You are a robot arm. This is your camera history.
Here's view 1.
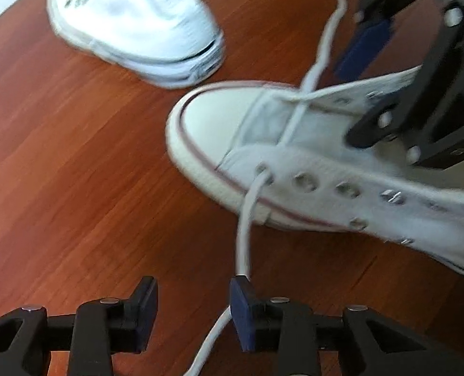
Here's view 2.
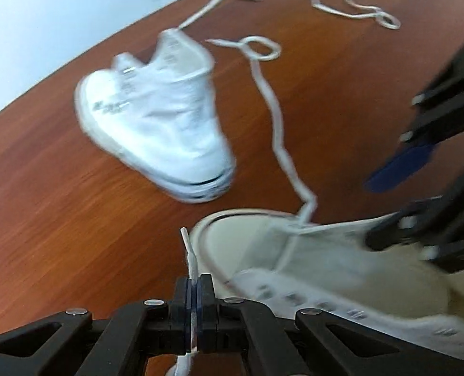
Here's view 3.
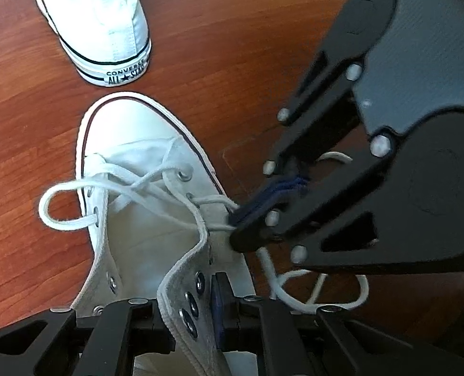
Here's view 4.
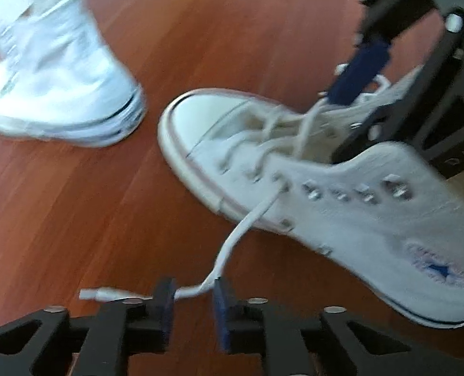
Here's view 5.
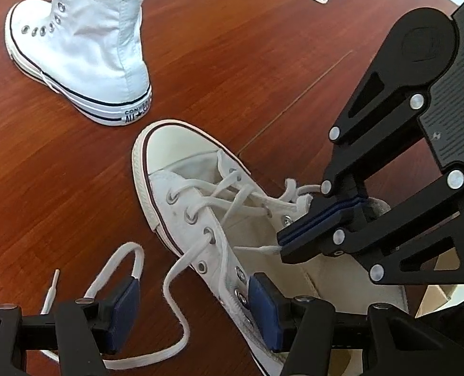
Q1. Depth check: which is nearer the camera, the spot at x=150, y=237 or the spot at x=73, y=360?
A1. the spot at x=73, y=360

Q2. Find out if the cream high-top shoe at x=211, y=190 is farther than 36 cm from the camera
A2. no

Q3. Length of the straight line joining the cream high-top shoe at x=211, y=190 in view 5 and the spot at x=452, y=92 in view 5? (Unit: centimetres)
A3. ~16.2 cm

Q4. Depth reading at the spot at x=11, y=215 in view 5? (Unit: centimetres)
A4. ~25.3 cm

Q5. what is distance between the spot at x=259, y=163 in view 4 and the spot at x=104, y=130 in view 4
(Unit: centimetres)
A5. ~15.1 cm

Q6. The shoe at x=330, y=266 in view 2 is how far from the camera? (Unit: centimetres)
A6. ~24.9 cm

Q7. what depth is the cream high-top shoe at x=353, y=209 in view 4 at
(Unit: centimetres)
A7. ~14.5 cm

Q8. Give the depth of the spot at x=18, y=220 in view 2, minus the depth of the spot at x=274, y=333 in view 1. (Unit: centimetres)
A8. 23.5 cm

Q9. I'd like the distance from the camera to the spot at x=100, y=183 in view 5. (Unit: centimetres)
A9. ~28.7 cm

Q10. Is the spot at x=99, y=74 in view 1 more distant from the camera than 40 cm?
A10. no

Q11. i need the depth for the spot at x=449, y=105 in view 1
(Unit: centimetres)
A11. ~10.4 cm

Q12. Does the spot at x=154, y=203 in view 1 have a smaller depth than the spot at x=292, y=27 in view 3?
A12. yes

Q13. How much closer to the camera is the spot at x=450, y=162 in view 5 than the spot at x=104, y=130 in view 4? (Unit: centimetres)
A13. 15.5 cm

